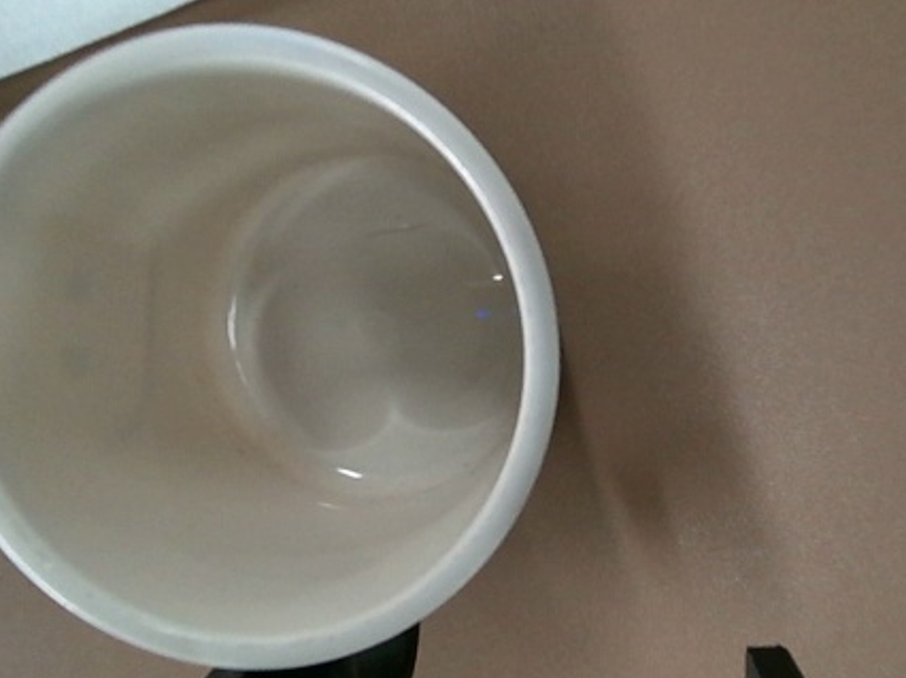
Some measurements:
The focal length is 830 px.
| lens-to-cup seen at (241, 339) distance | 205 millimetres. |
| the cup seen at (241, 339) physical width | 96 millimetres. |
